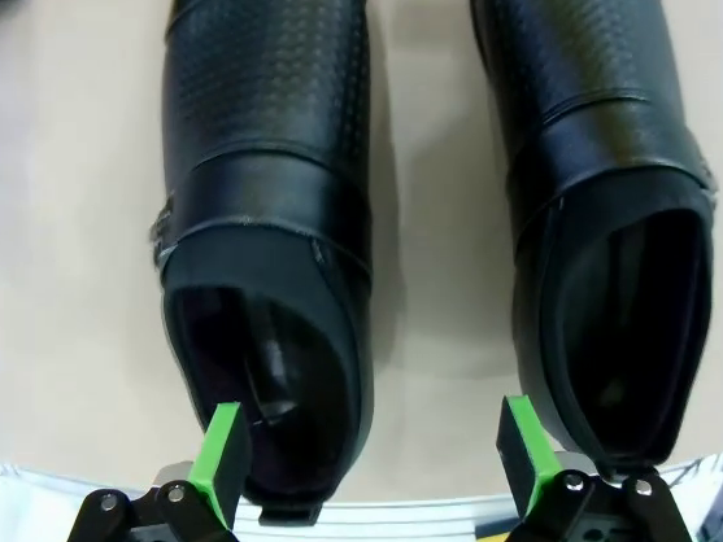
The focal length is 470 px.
Pixel (283, 540) further away than pixel (334, 402)? Yes or no?
Yes.
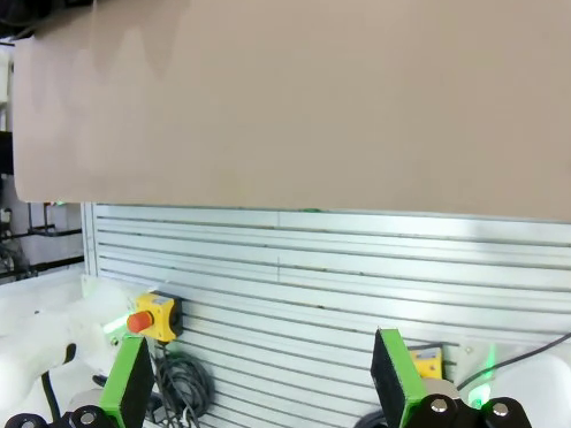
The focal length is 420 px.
Pixel (89, 139) further away than pixel (473, 41)? Yes or no?
Yes.
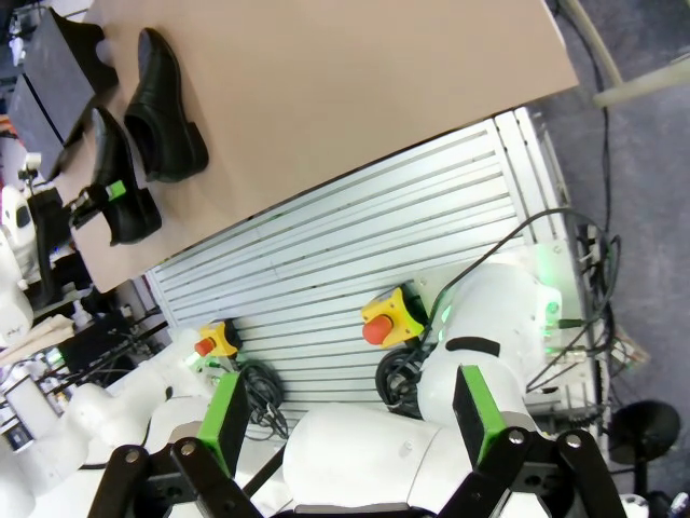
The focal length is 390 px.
Pixel (285, 126) further away than pixel (198, 383)? Yes or no?
No.
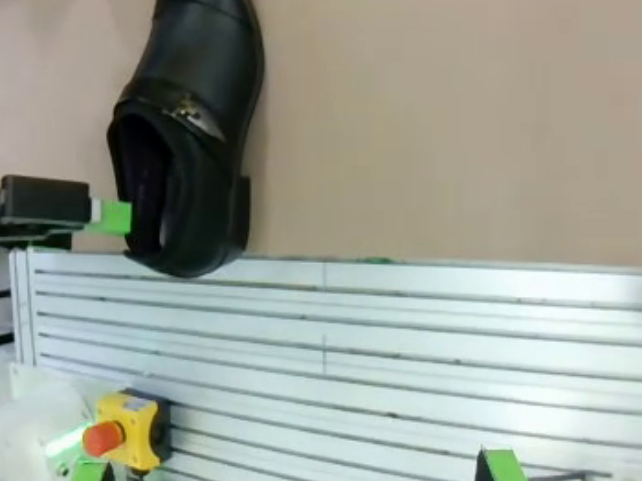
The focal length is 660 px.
Pixel (609, 10) further away than pixel (628, 324)? Yes or no?
No.
